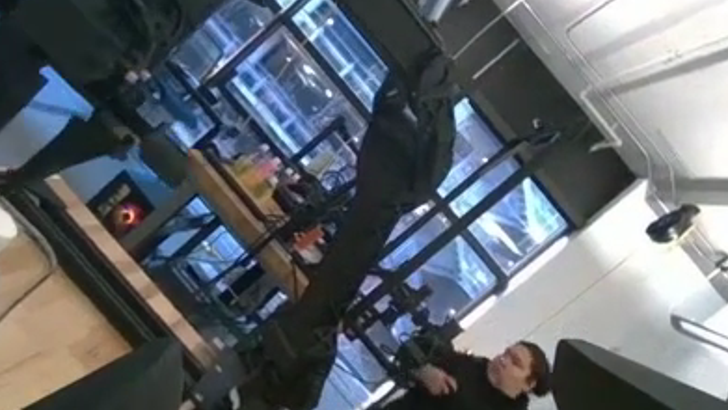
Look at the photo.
The estimated depth of point (615, 386) from the camera is 0.1 meters.
The actual distance between point (615, 386) and point (218, 293) is close to 3.1 meters.
In this image, the depth of point (153, 258) is roughly 2.7 meters.
Point (207, 276) is at a depth of 3.1 meters.
